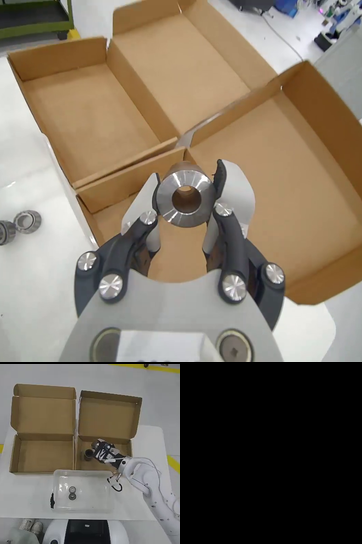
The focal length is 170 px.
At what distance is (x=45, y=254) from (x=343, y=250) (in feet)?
1.594

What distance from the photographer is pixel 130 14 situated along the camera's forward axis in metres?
0.338

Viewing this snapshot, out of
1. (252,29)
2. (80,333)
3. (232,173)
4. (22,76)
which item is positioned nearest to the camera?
(80,333)

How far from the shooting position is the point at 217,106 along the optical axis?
0.346 meters

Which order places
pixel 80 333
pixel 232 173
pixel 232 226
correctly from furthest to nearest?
pixel 232 173, pixel 232 226, pixel 80 333

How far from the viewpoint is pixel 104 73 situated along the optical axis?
1.292 feet

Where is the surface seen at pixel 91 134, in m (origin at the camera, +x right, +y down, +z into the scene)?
(-0.189, -0.097, 0.337)

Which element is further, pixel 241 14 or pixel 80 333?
pixel 241 14

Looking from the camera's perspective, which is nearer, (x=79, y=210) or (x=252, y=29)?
(x=79, y=210)

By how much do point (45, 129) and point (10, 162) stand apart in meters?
0.087

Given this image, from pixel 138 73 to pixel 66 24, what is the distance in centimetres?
126.5

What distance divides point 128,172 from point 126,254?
0.216 metres

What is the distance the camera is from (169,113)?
0.331 m

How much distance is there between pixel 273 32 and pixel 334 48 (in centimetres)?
107.2

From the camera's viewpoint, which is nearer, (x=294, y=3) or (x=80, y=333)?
(x=80, y=333)

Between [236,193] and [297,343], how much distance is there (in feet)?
1.467

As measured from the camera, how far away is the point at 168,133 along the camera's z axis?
34.6cm

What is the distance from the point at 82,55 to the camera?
1.176 ft

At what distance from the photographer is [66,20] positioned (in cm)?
98.2

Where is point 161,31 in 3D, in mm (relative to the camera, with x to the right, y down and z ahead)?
(-49, -365, 370)

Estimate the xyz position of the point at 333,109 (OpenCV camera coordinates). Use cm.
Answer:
(22.5, -10.6, 22.3)

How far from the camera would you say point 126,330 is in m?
0.047

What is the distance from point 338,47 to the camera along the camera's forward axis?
1538mm
